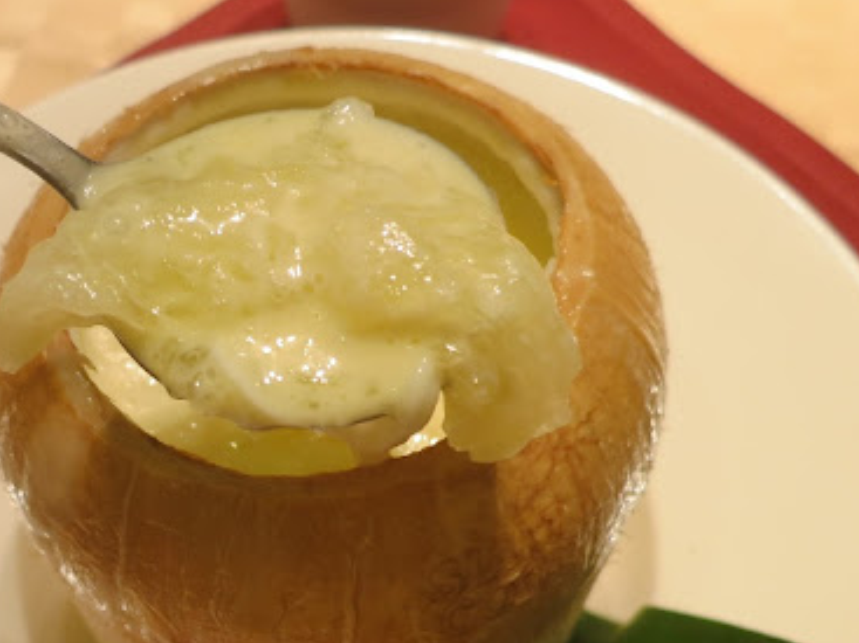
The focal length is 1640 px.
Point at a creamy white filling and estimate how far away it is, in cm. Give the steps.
Position in the image: (303, 295)
Opposite edges: (26, 258), (569, 333)
Span in pixels = √((569 − 26)² + (333 − 258)²) = 548 px
True span ≈ 7.7 cm
Distance from the camera = focal length × true span ÷ span in pixels = 1640 × 7.7 ÷ 548 = 23.0 cm
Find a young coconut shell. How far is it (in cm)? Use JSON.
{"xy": [368, 541], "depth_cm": 24.1}
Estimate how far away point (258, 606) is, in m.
0.248
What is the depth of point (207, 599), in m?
0.250
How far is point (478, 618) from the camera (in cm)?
25.4
